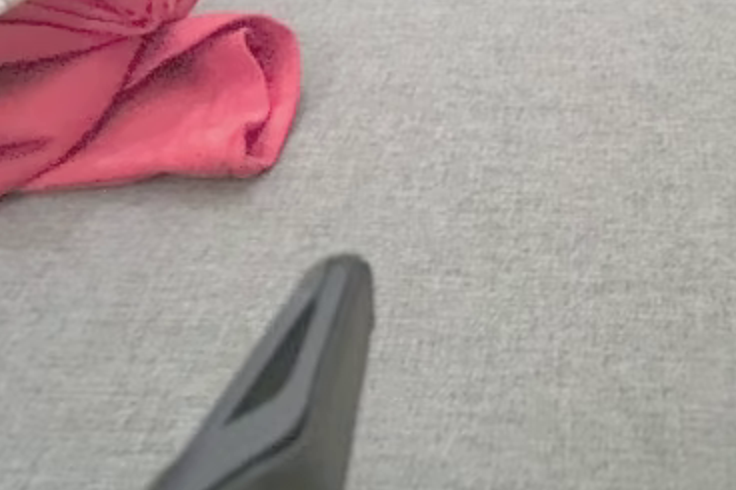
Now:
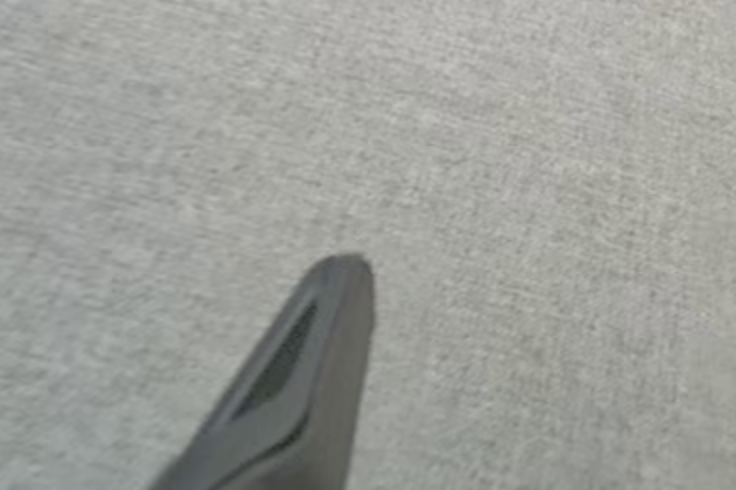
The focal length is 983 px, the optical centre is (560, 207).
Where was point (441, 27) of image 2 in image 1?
[426, 393]
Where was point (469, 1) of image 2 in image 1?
[454, 345]
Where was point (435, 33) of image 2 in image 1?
[420, 405]
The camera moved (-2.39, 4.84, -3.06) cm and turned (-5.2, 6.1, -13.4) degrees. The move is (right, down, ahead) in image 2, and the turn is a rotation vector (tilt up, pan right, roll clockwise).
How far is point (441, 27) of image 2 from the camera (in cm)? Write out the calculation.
Match in image 1: (426, 393)
Lens distortion: small
Without the rotation = (426, 393) rotated by (5.2, -6.1, 13.4) degrees = (291, 257)
Parallax in y = 257 - 27 = 230 px
Pixels from centre = 257 - 207 = 50 px
Depth = (focal length * move down - pixels from centre * move ahead) / parallax = (983 * 4.84 - 50 * (-3.06)) / 230 = (4757.72 - (-153)) / 230 = 4910.72 / 230 = 21.4 cm
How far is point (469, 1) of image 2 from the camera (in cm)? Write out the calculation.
Match in image 1: (454, 345)
Lens distortion: small
Without the rotation = (454, 345) rotated by (5.2, -6.1, 13.4) degrees = (329, 217)
Parallax in y = 217 - 1 = 216 px
Pixels from centre = 217 - 207 = 10 px
Depth = (focal length * move down - pixels from centre * move ahead) / parallax = (983 * 4.84 - 10 * (-3.06)) / 216 = (4757.72 - (-30.6)) / 216 = 4788.32 / 216 = 22.2 cm
